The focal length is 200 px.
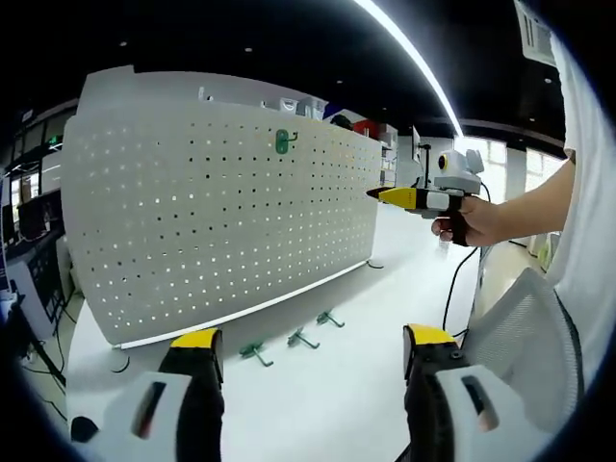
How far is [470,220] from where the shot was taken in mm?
232

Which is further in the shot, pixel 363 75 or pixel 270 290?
pixel 363 75

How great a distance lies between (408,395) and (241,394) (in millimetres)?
233

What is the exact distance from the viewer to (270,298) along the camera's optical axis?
40.0 cm

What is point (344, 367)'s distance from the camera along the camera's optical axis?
0.26 metres

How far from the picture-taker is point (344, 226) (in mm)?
500

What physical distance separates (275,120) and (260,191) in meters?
0.13

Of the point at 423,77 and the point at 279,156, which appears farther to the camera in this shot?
the point at 423,77

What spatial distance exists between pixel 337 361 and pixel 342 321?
0.324 ft

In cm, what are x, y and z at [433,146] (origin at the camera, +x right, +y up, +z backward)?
(332.9, 241.9, -443.6)

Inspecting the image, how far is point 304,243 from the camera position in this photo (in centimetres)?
42.5

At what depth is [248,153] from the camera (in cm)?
29.2

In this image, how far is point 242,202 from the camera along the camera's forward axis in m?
0.31

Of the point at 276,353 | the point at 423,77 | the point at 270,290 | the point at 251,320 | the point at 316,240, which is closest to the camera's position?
the point at 276,353

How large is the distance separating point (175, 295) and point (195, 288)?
0.04 meters

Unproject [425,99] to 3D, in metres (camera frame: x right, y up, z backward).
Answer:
(2.293, 2.722, -2.916)

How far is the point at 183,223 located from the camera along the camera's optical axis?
250 millimetres

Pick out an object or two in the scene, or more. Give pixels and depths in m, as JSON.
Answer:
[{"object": "white worktop", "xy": [336, 404], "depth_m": 0.191}, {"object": "upright white pegboard", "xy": [212, 213], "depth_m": 0.278}]
